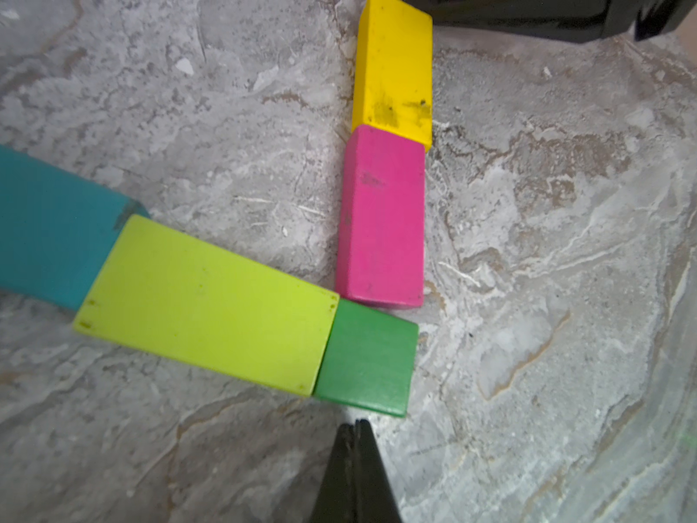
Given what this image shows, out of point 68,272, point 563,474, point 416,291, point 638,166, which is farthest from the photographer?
point 638,166

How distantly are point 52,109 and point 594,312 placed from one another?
23.3 centimetres

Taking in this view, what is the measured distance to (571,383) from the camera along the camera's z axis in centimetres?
13.5

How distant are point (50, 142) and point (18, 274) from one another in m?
0.04

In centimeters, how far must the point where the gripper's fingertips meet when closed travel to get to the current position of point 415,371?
3.1

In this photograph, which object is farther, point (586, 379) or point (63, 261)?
point (586, 379)

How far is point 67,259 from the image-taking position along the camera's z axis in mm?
70

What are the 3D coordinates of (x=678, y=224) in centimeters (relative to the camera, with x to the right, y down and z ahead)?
(22.3, -2.4, 19.3)

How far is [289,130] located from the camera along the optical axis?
0.11 meters

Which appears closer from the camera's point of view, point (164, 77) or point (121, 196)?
point (121, 196)

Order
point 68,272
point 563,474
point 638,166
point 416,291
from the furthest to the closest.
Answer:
point 638,166 > point 563,474 > point 416,291 > point 68,272

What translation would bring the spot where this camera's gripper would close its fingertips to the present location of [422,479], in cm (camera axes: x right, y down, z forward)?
(2.5, 2.1, 0.8)

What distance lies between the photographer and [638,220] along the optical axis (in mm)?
178

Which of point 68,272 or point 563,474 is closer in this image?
point 68,272

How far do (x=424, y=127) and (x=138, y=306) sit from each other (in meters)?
0.11

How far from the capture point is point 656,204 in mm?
188

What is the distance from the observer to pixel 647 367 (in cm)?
15.5

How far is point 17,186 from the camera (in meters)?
0.07

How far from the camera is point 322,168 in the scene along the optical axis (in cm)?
11.3

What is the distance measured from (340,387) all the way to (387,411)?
0.66 inches

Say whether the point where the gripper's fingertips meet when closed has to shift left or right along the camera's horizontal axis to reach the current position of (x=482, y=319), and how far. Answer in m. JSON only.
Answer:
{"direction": "right", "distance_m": 0.056}

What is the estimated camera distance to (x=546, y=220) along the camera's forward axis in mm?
150

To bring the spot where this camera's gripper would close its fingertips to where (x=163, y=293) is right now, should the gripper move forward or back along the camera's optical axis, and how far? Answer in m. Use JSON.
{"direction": "back", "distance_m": 0.020}

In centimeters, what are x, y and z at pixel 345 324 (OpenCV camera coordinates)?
(-0.1, 1.8, 8.9)

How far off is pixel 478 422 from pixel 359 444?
61mm

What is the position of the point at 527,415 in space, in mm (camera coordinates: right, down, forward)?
(77, 62, 123)

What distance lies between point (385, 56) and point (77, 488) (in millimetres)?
158
